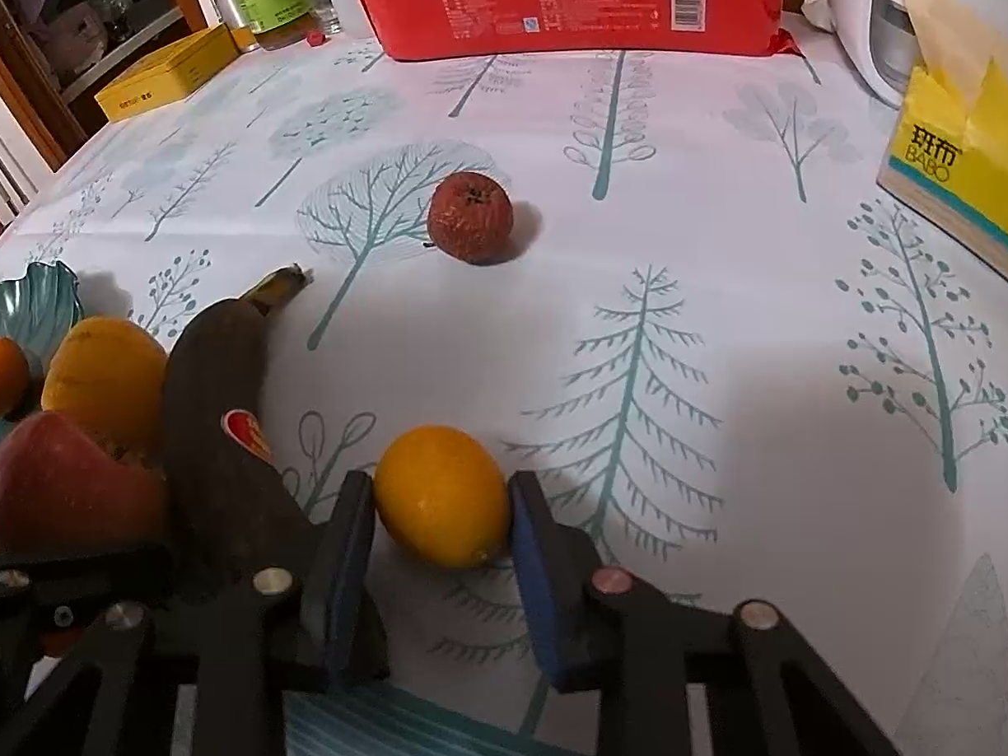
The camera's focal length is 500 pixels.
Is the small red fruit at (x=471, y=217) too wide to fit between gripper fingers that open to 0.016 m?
Yes
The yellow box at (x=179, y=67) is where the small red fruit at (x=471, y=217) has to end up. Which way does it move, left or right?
Left
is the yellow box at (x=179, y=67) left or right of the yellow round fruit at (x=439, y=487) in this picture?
Left
